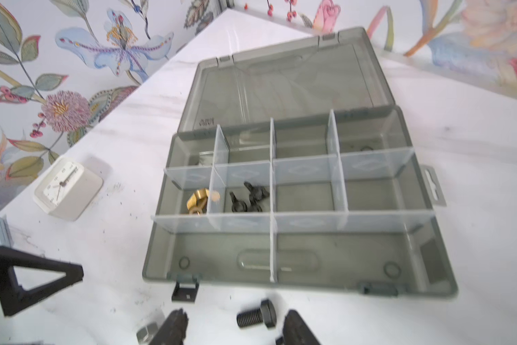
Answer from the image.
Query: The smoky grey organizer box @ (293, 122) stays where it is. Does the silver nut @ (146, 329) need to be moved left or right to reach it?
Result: right
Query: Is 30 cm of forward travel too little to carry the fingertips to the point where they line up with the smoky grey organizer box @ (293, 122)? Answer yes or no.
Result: no
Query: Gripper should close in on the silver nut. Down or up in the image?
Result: down
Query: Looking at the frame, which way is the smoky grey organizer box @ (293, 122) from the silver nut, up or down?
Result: up
